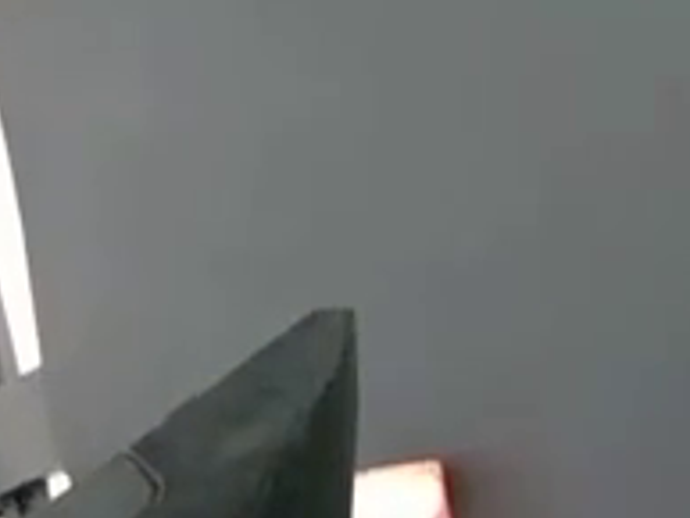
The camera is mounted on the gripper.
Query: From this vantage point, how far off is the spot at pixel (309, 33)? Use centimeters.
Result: 24.1 cm.
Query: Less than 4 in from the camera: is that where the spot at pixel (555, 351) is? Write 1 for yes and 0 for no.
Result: 0
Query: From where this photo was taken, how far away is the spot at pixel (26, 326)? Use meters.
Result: 0.294 m.
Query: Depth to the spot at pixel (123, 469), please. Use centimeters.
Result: 7.4 cm.
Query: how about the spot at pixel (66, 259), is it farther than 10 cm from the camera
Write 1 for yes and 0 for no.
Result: 1
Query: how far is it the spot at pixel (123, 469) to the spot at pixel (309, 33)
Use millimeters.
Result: 178 mm.
